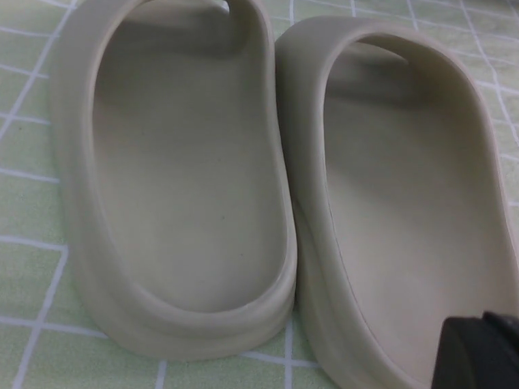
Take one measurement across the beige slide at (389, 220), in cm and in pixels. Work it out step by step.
Physical size ≈ 9.4 cm
Opposite edges: (296, 230), (506, 208)
Size in pixels = √((506 − 296)² + (230 − 208)²) = 211 px
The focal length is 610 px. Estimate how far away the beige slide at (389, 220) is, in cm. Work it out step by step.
Distance from the camera = focal length × physical size ÷ size in pixels = 610 × 9.4 ÷ 211 = 27.2 cm
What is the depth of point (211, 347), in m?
0.223
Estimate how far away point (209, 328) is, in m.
0.214
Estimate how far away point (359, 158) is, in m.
0.309
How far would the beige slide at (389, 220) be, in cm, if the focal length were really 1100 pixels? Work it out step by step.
Distance from the camera = focal length × physical size ÷ size in pixels = 1100 × 9.4 ÷ 211 = 49.0 cm
